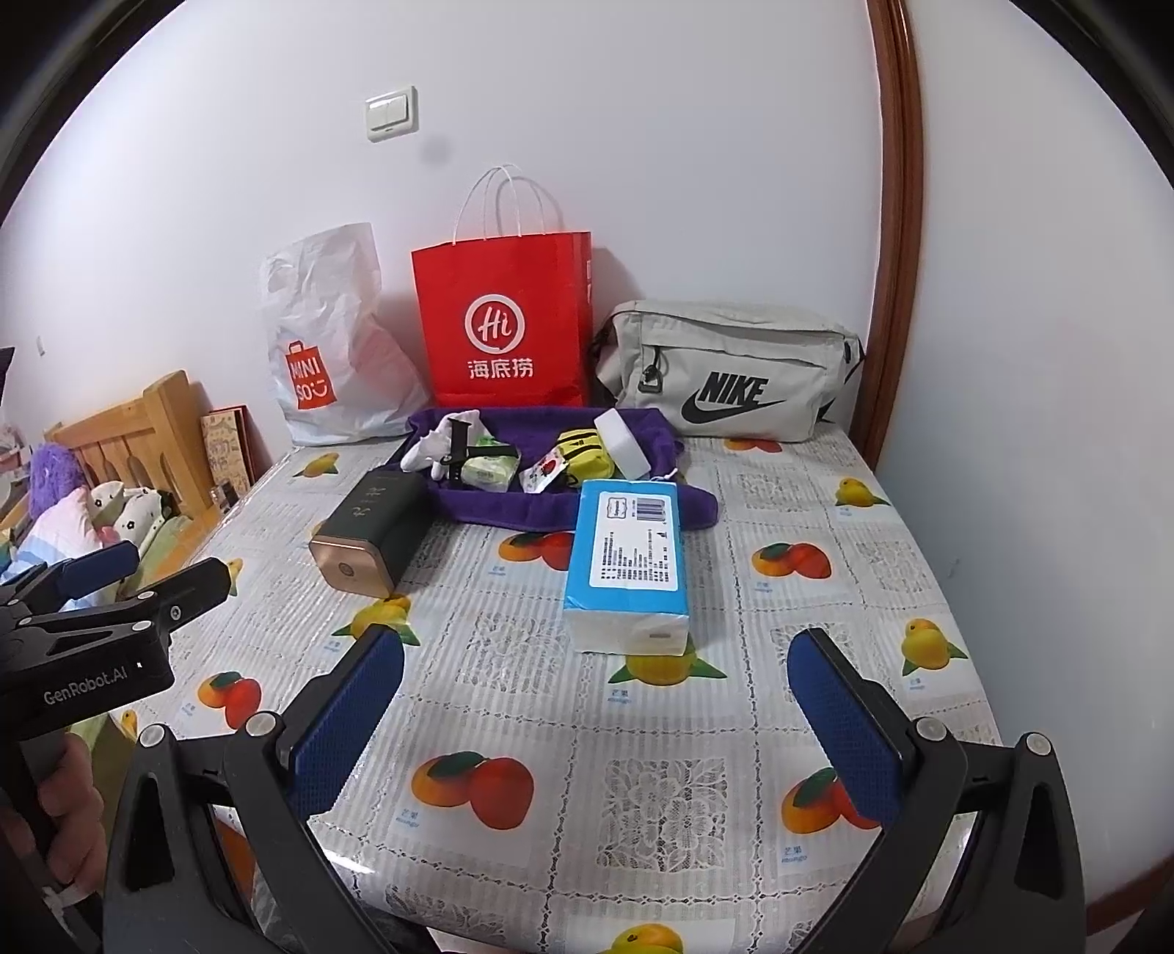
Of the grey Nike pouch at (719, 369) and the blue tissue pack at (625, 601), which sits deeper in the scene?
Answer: The grey Nike pouch.
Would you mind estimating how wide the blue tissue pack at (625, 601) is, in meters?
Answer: 0.087 meters.
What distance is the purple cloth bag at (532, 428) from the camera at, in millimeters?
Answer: 627 millimeters.
